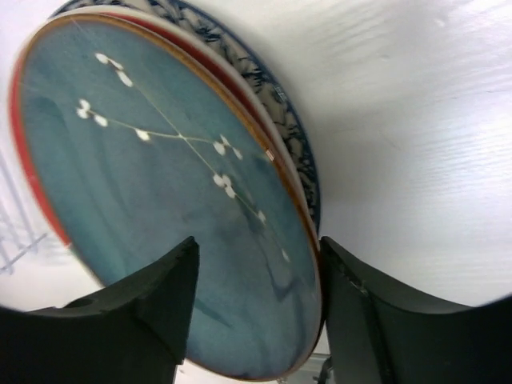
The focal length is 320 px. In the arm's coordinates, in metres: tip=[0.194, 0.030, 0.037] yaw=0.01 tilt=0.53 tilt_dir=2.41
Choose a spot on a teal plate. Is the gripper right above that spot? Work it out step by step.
Teal plate: pixel (144, 161)
Where the gripper would land: (255, 243)
Offset right in the picture ≈ -0.067 m
Offset up in the picture ≈ 0.029 m
Picture right, in the arm's axes = (cos(yaw), sin(yaw)) = (cos(0.01), sin(0.01)) = (1.000, 0.010)
Picture up, in the arm's axes = (-sin(yaw), cos(yaw)) = (-0.010, 1.000)
Move = offset right * picture right + offset up * picture up = -0.067 * (1.000, 0.010) + 0.029 * (-0.010, 1.000) = (-0.067, 0.028) m
Target = tip + move = (0.194, 0.030) + (-0.067, 0.028) = (0.127, 0.058) m
Distance to move = sqrt((-0.067)^2 + 0.028^2) = 0.073 m
Lined up (within 0.02 m)? 0.073 >= 0.02, so no
